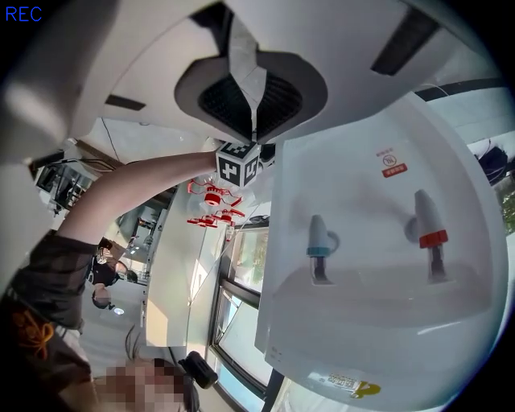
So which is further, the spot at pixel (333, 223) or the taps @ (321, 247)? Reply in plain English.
The spot at pixel (333, 223) is deeper.

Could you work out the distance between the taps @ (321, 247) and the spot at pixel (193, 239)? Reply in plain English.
1.291 meters or so.

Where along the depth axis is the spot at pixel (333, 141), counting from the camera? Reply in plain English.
It's 0.183 meters away.

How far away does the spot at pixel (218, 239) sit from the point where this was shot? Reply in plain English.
Roughly 1.332 meters.

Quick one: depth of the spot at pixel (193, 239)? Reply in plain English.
I'd say 1.142 meters.

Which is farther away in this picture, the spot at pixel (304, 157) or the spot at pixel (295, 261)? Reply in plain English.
My answer is the spot at pixel (304, 157).

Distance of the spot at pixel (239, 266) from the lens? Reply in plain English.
It's roughly 1.306 meters from the lens.

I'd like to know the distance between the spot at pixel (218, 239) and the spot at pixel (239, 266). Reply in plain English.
Close to 0.400 meters.

